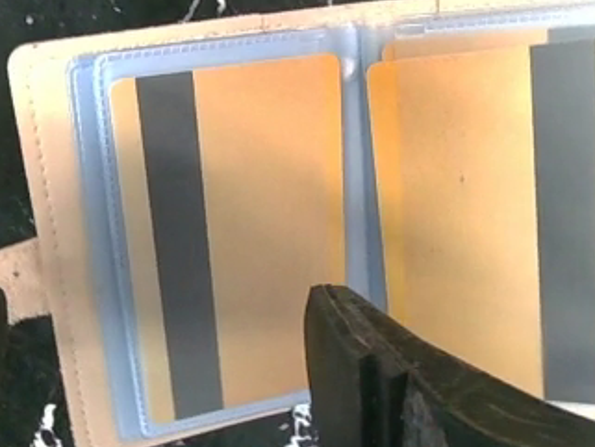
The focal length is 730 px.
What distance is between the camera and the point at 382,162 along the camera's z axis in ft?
0.546

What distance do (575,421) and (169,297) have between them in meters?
0.099

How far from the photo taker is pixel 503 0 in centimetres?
16.5

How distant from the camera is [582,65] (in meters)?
0.153

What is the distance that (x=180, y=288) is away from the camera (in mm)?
161

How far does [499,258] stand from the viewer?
0.543 feet

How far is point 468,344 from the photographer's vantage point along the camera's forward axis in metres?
0.172

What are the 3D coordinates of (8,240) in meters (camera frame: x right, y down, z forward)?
(-0.092, 0.005, 0.223)

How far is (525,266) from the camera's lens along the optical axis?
0.165 metres

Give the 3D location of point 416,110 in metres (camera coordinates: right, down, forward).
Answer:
(0.025, -0.024, 0.161)

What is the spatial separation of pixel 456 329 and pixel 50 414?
0.476 ft

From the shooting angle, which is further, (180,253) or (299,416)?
(299,416)

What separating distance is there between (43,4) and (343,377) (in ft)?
0.455

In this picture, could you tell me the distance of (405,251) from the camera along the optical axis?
6.70 inches

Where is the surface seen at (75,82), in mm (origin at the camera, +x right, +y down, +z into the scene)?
(-45, -29, 143)

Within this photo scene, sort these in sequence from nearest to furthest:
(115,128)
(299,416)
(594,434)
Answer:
(594,434)
(115,128)
(299,416)

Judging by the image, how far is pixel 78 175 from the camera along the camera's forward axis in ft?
0.488

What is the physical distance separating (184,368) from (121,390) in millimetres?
16

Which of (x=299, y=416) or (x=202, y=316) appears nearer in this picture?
(x=202, y=316)

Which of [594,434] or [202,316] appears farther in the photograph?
[202,316]

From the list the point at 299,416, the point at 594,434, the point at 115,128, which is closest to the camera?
the point at 594,434

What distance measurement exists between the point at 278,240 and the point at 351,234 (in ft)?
0.057
